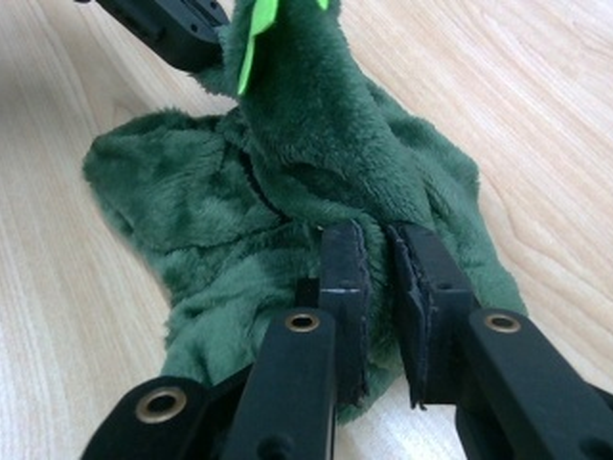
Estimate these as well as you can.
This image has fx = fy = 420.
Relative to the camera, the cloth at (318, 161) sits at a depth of 0.111 m.
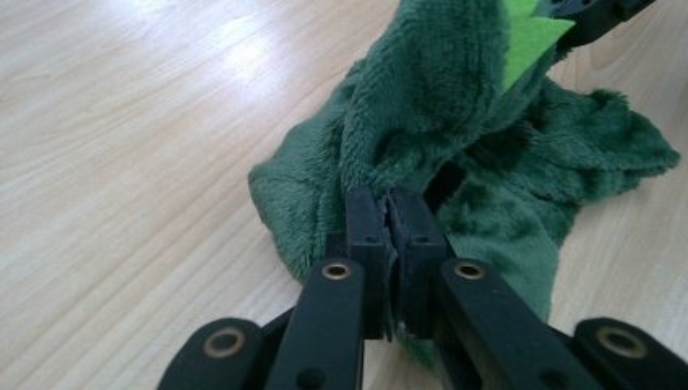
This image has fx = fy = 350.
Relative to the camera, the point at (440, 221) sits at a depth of 0.133 m.
